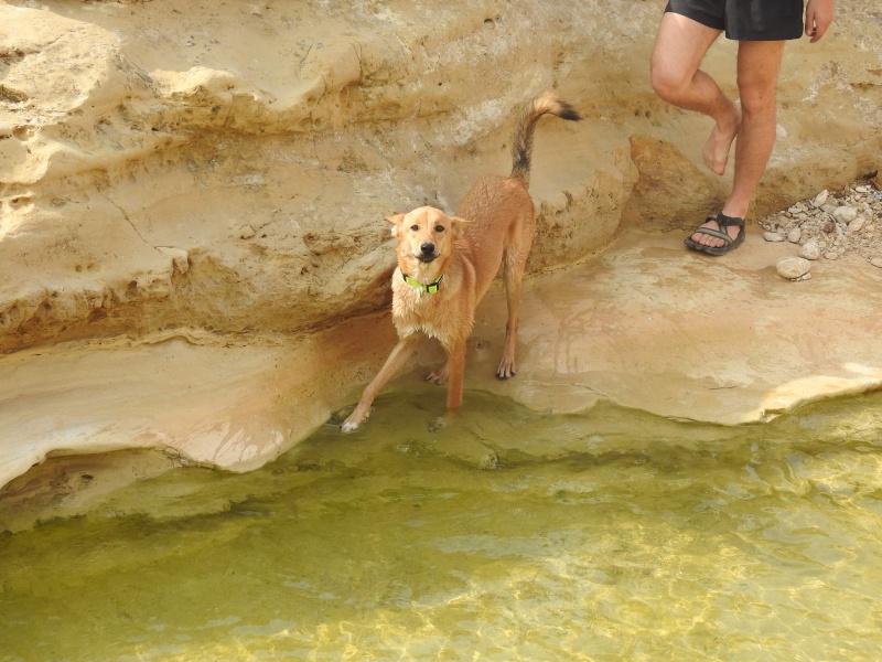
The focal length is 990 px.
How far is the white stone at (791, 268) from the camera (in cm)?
634.4
